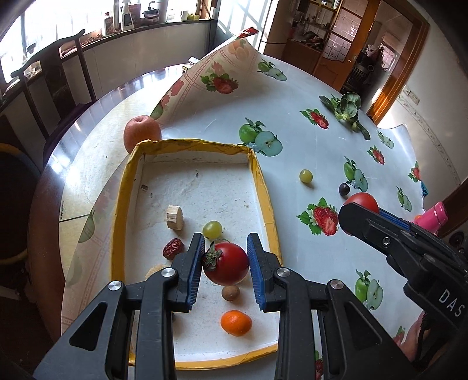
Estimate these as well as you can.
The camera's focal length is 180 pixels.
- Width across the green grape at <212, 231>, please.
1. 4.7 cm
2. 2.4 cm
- 2
